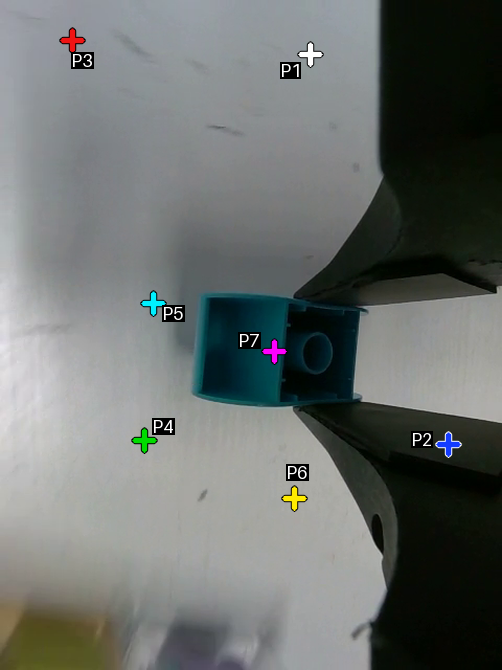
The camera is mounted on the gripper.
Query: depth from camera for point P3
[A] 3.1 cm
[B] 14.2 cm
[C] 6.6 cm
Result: B
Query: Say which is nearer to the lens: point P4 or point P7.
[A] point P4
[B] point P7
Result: B
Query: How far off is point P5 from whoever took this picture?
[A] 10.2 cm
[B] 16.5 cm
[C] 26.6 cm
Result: B
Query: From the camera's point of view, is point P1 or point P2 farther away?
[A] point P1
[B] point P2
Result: A
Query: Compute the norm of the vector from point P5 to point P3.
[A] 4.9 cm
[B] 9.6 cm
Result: B
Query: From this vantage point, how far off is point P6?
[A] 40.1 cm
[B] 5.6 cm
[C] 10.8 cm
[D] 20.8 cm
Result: D
